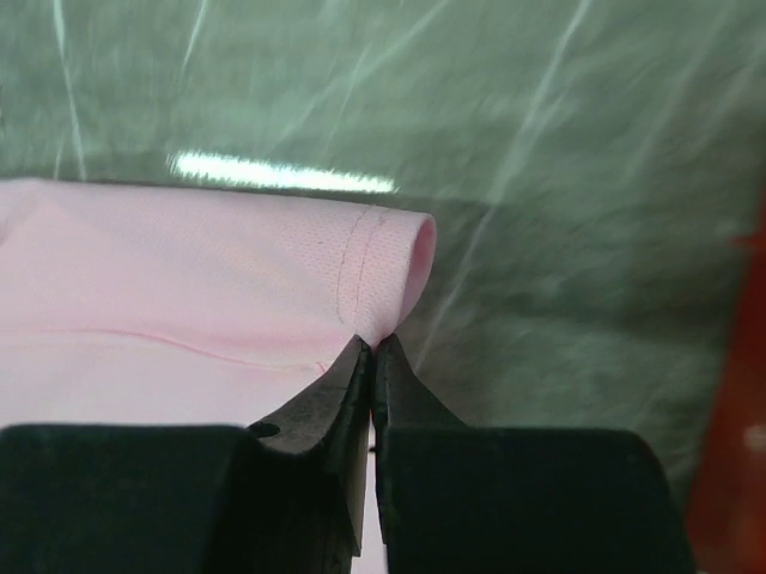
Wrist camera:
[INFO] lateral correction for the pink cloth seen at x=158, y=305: left
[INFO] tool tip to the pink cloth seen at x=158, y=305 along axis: 0.047 meters
